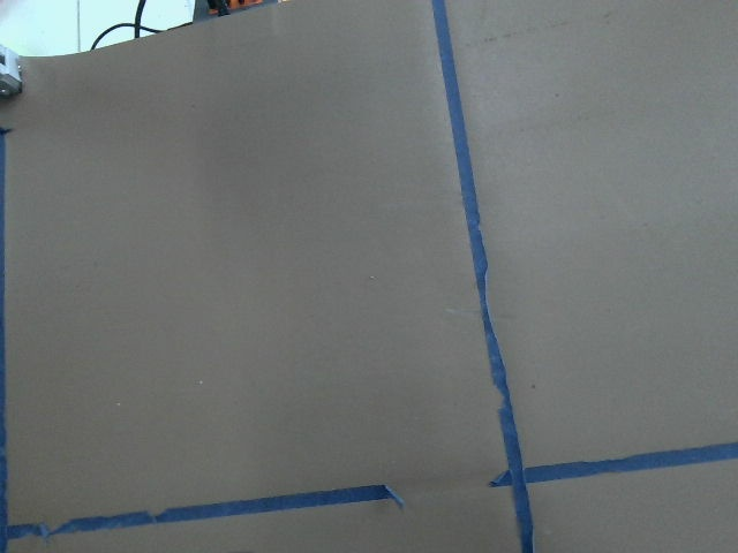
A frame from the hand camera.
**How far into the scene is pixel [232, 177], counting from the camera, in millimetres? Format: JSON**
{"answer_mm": 435}

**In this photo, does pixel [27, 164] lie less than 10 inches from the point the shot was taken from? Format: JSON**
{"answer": false}

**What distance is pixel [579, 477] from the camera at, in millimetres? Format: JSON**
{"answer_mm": 354}

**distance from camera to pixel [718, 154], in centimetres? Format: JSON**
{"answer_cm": 37.5}

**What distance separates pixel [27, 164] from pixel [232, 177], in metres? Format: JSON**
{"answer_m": 0.196}

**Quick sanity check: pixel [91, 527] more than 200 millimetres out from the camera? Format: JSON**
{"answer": true}

